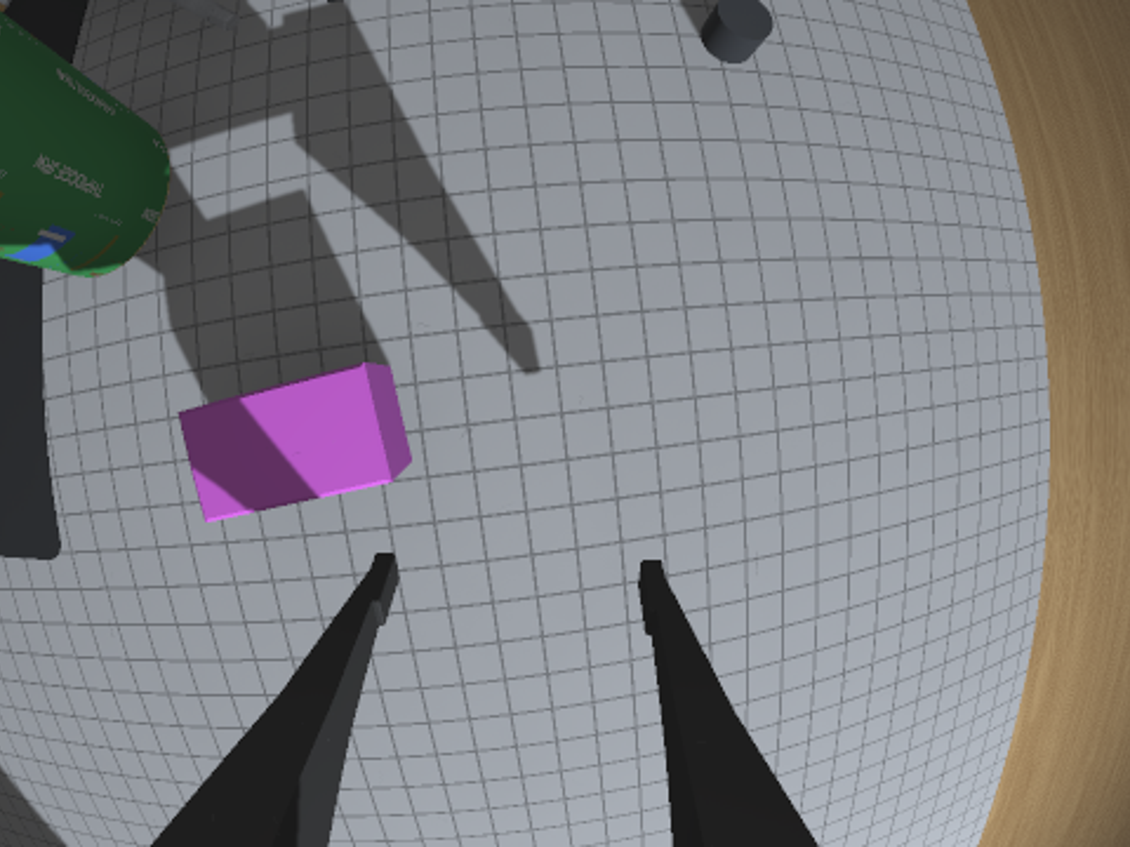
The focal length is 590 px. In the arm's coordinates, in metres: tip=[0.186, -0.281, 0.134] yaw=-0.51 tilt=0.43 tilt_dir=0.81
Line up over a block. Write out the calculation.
Block: pixel (297, 441)
Spot straight below the gripper: (511, 533)
Error right in the picture ≈ -0.059 m
Error up in the picture ≈ 0.037 m
Picture right, in the arm's axes = (cos(yaw), sin(yaw)) = (cos(-0.51), sin(-0.51)) = (0.873, -0.488)
Picture up, in the arm's axes = (-sin(yaw), cos(yaw)) = (0.488, 0.873)
Move = error right · picture right + error up · picture up = -0.059 · (0.873, -0.488) + 0.037 · (0.488, 0.873) = (-0.033, 0.061) m
New position = tip + move = (0.186, -0.281) + (-0.033, 0.061) = (0.153, -0.220) m
Distance to move = √((-0.033)² + 0.061²) = 0.069 m
Lined up before the move (within 0.02 m)? 0.069 ≥ 0.02, so no
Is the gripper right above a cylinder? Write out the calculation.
Cylinder: pixel (735, 29)
Spot straight below the gripper: (511, 533)
Error right in the picture ≈ 0.078 m
Error up in the picture ≈ 0.186 m
Picture right, in the arm's axes = (cos(yaw), sin(yaw)) = (cos(-0.51), sin(-0.51)) = (0.873, -0.488)
Picture up, in the arm's axes = (-sin(yaw), cos(yaw)) = (0.488, 0.873)
Move = error right · picture right + error up · picture up = 0.078 · (0.873, -0.488) + 0.186 · (0.488, 0.873) = (0.159, 0.124) m
New position = tip + move = (0.186, -0.281) + (0.159, 0.124) = (0.345, -0.157) m
Distance to move = √(0.159² + 0.124²) = 0.202 m
Lined up (within 0.02 m)? 0.202 ≥ 0.02, so no
